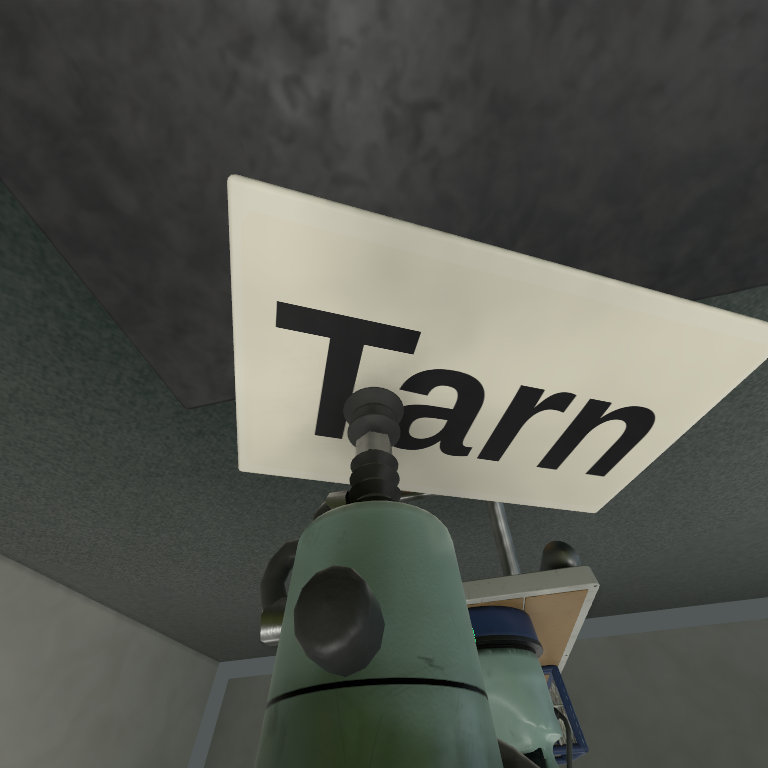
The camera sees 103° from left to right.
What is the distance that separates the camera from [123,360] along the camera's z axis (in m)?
1.276

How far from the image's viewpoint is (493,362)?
4.45 inches

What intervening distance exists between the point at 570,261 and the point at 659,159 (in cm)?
12.2

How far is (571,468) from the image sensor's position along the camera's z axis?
151mm

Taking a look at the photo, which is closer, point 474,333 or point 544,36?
point 474,333

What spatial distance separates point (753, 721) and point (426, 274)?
576.5 cm

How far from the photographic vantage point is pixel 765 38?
28.0cm

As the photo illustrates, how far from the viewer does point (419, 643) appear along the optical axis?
48 millimetres

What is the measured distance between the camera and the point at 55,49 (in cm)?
26.9

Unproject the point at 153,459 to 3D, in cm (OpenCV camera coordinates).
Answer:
(-124.6, 40.8, 162.9)

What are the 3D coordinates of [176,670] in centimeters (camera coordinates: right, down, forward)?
(-220.4, 304.3, 320.0)

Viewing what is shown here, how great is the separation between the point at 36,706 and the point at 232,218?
12.969 ft

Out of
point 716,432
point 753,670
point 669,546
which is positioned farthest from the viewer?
point 753,670

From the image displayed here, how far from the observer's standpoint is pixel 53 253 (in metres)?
1.030

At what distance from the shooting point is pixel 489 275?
94mm

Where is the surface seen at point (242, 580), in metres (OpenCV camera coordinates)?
(-1.171, 1.626, 2.493)

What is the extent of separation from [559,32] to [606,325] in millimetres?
352

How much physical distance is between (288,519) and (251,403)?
2.164 metres

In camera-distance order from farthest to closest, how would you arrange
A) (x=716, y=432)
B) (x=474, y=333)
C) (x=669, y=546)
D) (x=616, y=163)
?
(x=669, y=546) > (x=716, y=432) > (x=616, y=163) > (x=474, y=333)

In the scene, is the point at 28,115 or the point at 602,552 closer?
the point at 28,115

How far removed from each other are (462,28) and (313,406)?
1.225 ft

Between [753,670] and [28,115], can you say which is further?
[753,670]

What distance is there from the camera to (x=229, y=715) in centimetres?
391.3
